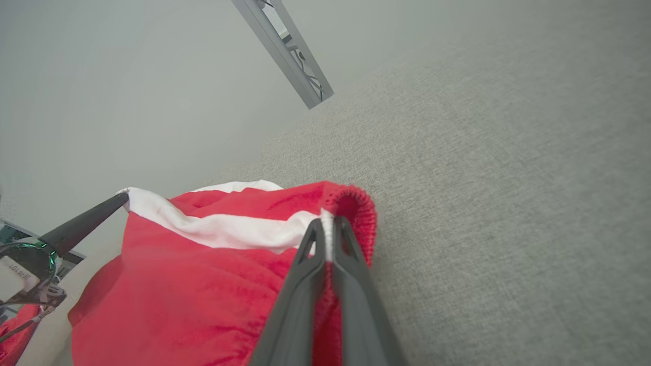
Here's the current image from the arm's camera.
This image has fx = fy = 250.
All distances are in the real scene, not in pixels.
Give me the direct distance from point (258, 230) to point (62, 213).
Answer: 38.1 in
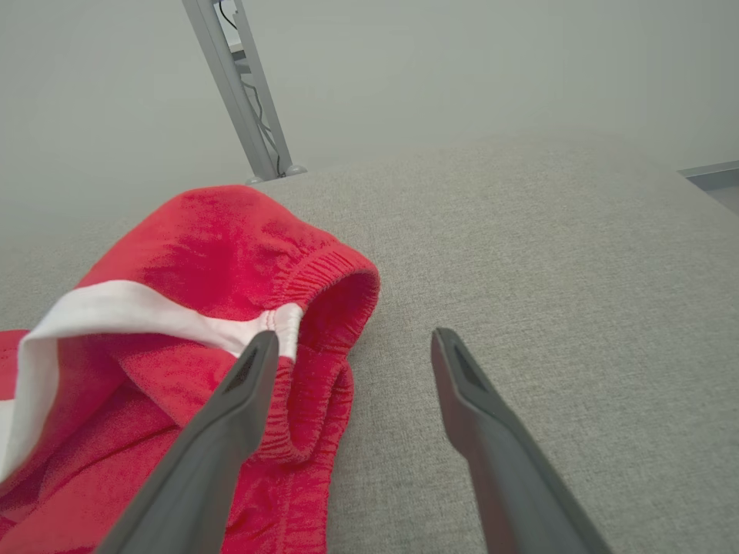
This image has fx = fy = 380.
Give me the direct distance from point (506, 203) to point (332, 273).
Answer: 7.3 in
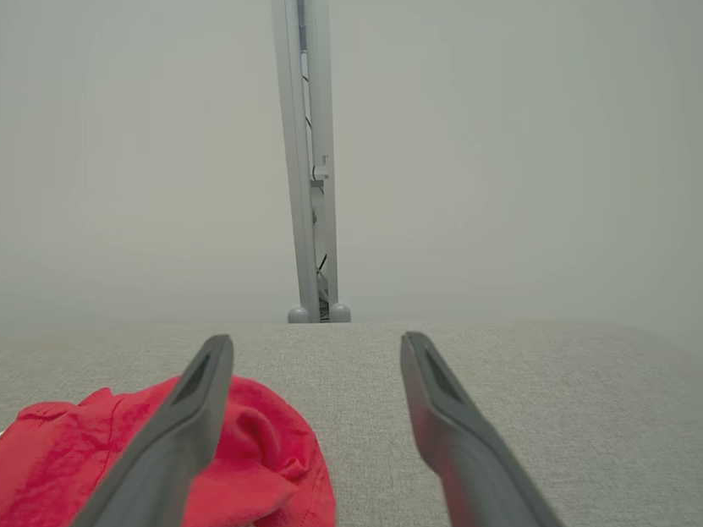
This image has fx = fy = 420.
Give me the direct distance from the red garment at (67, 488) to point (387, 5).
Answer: 25.8 in
